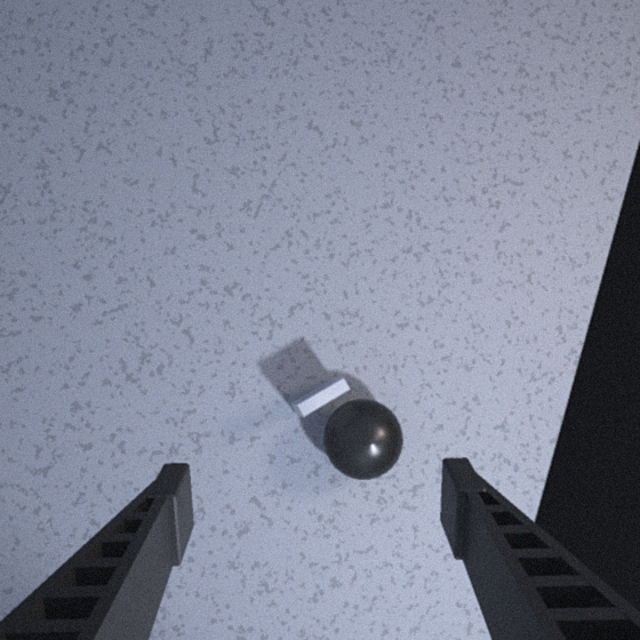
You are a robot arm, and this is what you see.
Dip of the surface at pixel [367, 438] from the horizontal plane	8 degrees
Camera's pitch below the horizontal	80 degrees
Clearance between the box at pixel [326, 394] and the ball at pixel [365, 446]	1.0 centimeters
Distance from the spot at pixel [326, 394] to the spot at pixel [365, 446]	5.0 centimeters
